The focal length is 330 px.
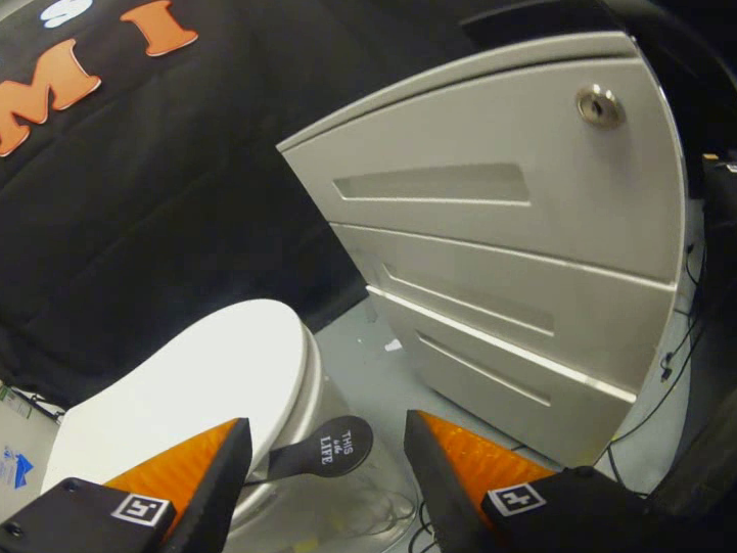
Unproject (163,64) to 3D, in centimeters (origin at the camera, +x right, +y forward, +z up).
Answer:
(-44.3, 51.0, 57.7)

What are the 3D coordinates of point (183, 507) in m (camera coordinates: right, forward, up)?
(-0.051, 0.063, -0.078)

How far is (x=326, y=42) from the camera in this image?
686 millimetres

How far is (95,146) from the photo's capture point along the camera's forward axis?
49.4cm

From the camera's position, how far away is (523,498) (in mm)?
66

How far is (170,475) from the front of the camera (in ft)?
0.26

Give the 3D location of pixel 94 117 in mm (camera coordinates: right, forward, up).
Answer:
(-578, 466, 422)

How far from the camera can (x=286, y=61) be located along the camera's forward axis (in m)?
0.66

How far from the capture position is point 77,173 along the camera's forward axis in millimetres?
487

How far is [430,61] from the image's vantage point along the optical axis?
2.812ft

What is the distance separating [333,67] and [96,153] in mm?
633

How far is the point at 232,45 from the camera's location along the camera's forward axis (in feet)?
1.89

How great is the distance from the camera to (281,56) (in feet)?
2.12
